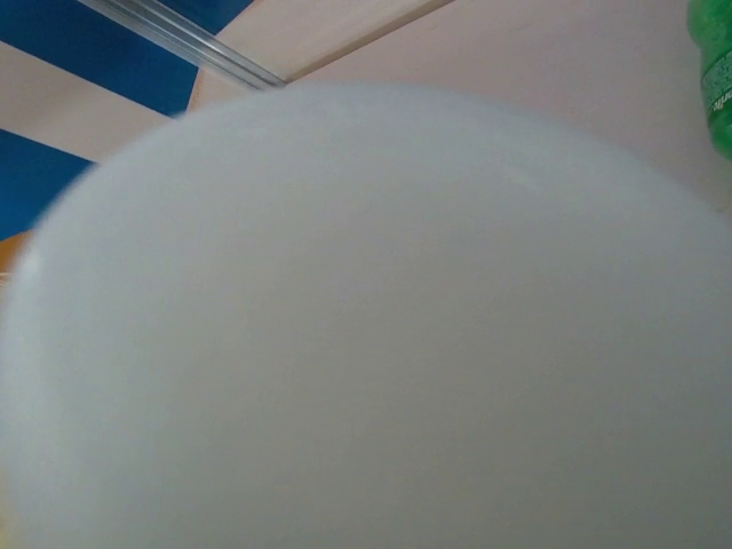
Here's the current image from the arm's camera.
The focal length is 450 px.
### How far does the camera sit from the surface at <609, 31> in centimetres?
Estimated at 34.1 centimeters.

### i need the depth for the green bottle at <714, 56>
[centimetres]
Its depth is about 23.5 centimeters.

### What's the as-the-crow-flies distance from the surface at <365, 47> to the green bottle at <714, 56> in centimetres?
I'd say 45.4 centimeters.

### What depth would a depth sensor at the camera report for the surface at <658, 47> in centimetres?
I'd say 31.0 centimeters.

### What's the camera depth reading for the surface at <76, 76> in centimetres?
The surface at <76, 76> sits about 61.5 centimeters away.

